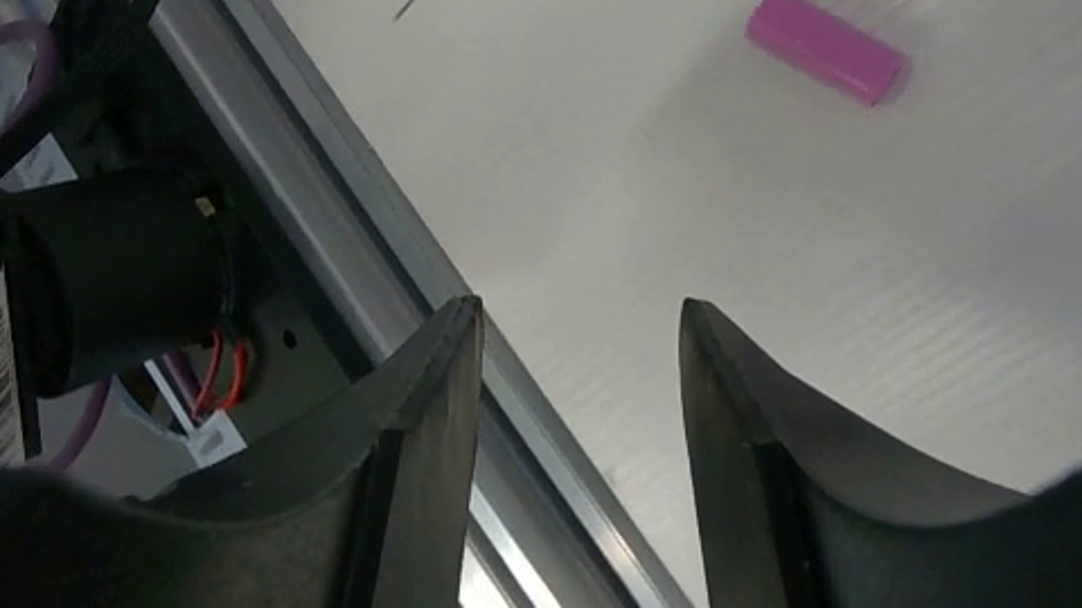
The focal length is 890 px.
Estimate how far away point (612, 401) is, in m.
0.24
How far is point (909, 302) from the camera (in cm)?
18.9
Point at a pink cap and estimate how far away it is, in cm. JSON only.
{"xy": [799, 32], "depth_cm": 18.2}
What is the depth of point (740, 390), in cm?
10.2
